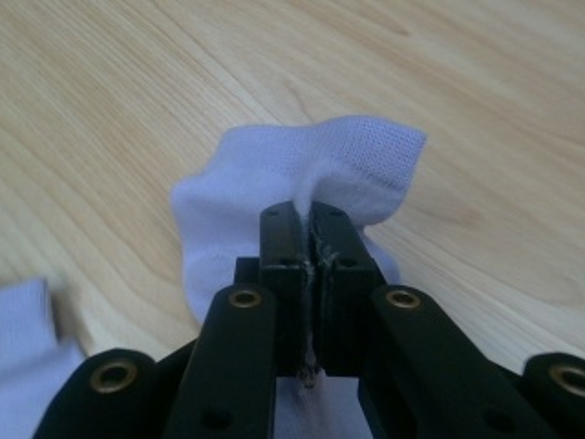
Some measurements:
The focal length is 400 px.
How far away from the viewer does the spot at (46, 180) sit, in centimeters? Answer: 16.1
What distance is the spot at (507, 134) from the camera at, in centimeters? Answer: 17.1
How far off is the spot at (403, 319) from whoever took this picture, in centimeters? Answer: 6.7
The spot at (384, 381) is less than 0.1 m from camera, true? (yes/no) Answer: yes
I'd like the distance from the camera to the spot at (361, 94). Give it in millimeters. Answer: 178
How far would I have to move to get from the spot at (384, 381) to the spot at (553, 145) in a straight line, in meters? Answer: 0.147
